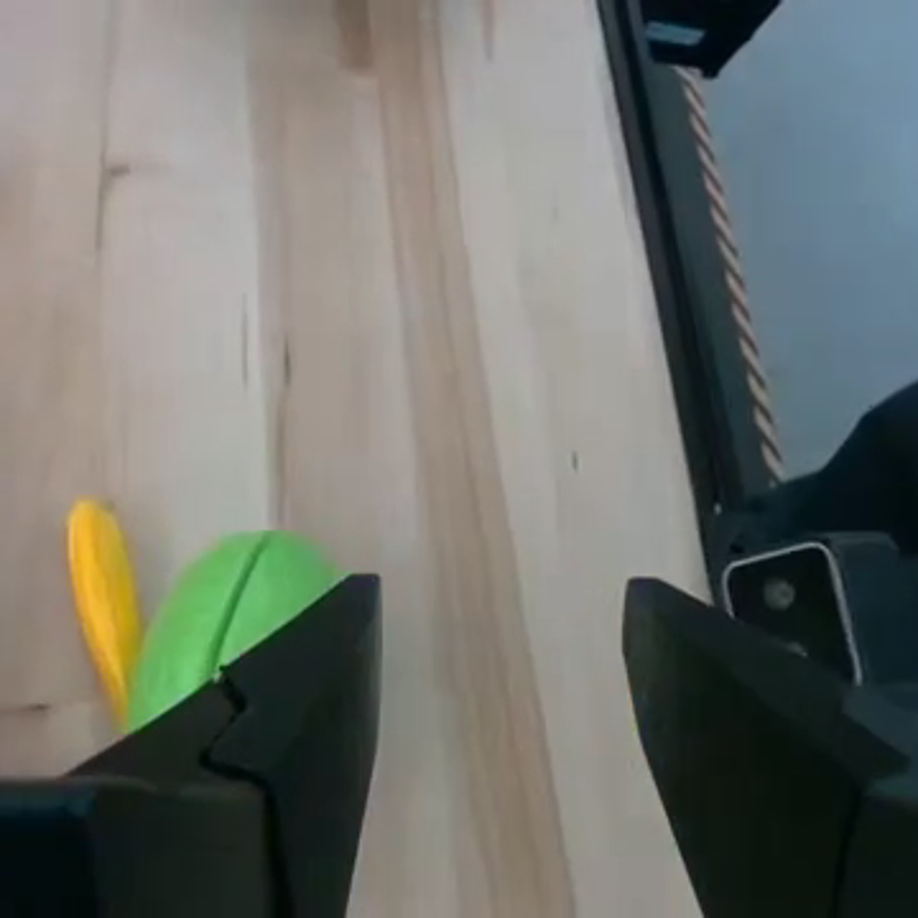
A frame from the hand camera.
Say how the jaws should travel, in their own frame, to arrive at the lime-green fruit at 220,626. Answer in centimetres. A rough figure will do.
Left by 6cm, then down by 4cm, then forward by 6cm
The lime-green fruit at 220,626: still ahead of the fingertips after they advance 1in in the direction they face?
Yes
